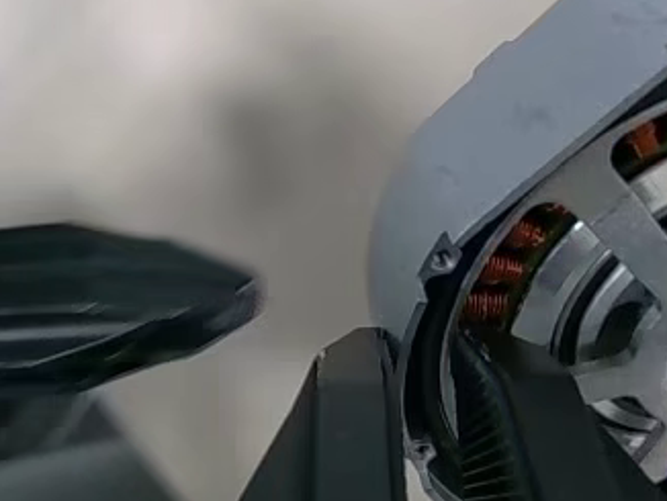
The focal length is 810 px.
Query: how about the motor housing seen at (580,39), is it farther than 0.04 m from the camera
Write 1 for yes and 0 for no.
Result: 1
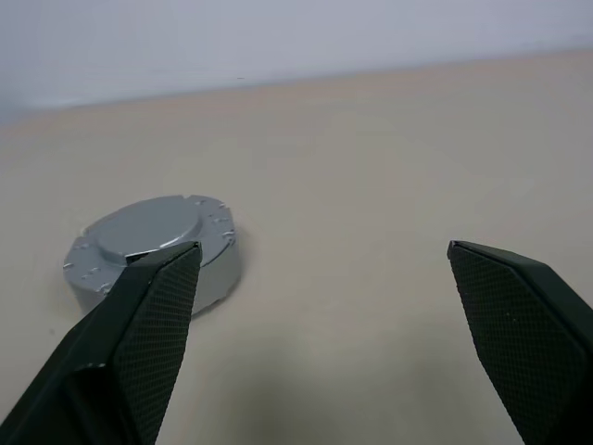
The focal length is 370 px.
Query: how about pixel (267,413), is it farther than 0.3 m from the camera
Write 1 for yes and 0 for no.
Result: 0
